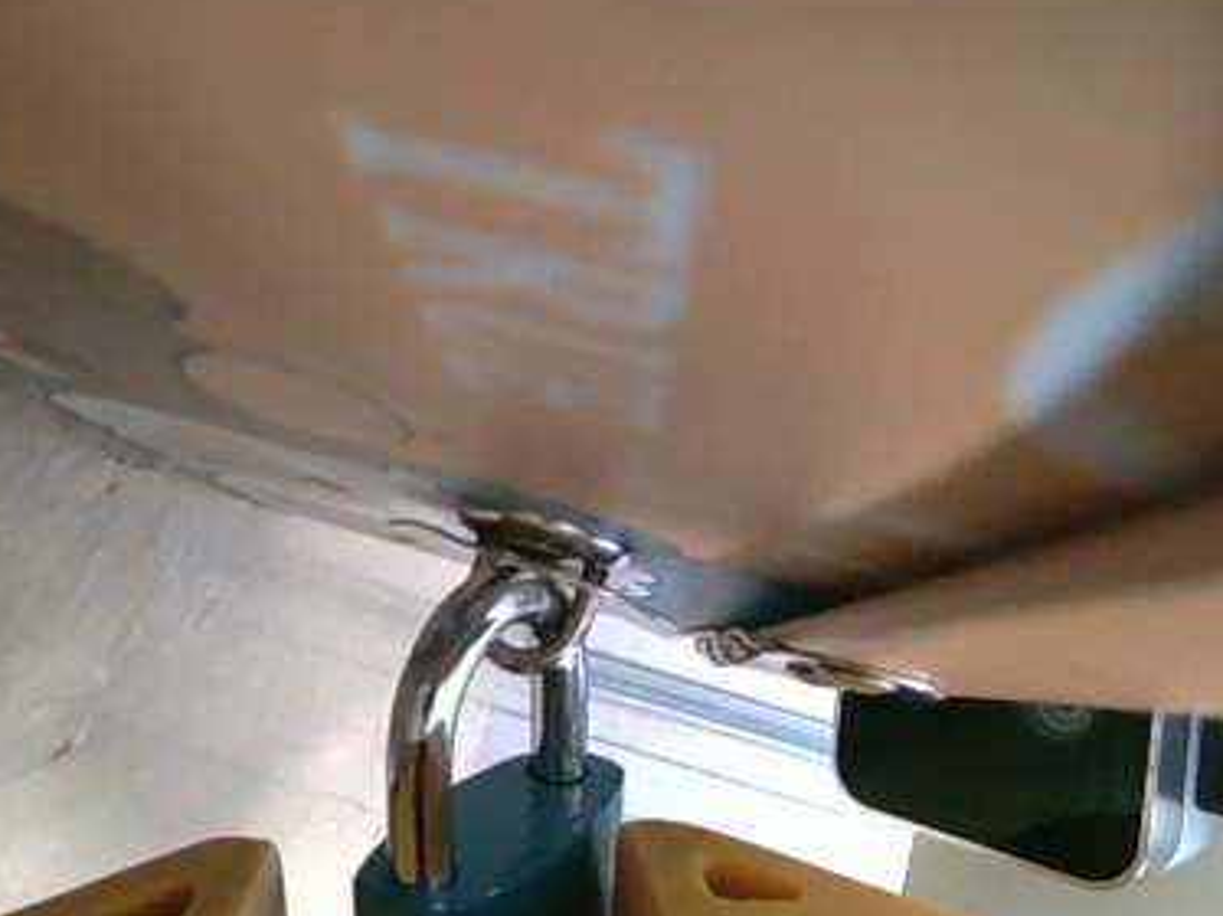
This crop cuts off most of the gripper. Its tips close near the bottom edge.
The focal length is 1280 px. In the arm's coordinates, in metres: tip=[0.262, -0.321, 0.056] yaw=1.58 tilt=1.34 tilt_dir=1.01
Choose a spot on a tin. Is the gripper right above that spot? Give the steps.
Tin: at (50, 34)
Where the gripper would land: (439, 882)
Gap right in the image ≈ 0.008 m (measured parallel to the ground, though from here the point appears left of the landing spot)
Gap up in the image ≈ 0.069 m
Image right, in the arm's axes = (cos(yaw), sin(yaw)) = (cos(1.58), sin(1.58)) = (-0.009, 1.000)
Image up, in the arm's axes = (-sin(yaw), cos(yaw)) = (-1.000, -0.009)
Move = gap right × image right + gap up × image up = 0.008 × (-0.009, 1.000) + 0.069 × (-1.000, -0.009) = (-0.069, 0.007) m
New position = tip + move = (0.262, -0.321) + (-0.069, 0.007) = (0.193, -0.314) m
Distance to move = √((-0.069)² + 0.007²) = 0.069 m
Lined up (within 0.02 m)? 0.069 ≥ 0.02, so no
